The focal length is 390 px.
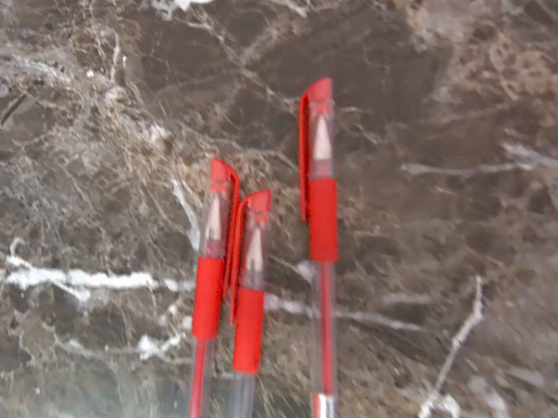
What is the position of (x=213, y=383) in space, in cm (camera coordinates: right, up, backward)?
(-2.7, -6.6, -15.3)

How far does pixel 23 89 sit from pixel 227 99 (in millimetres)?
92

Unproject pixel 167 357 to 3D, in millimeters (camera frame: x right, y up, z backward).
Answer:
(-46, -57, -154)

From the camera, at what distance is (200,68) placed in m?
0.16

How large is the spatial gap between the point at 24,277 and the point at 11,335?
0.02 metres

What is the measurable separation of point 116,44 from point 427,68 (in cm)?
12.9

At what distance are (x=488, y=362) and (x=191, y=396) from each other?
11.3cm

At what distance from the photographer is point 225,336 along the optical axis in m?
0.15

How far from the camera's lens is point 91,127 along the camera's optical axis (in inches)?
6.27

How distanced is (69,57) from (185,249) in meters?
0.10

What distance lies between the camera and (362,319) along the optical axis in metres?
0.16

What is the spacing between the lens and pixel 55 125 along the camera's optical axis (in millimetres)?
159

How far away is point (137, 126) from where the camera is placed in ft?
0.53

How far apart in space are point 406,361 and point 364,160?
7.5 centimetres

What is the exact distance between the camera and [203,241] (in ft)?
0.49

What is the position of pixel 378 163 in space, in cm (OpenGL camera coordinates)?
(3.8, 1.6, -16.2)

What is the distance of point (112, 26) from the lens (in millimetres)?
163

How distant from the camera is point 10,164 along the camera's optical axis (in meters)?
0.16
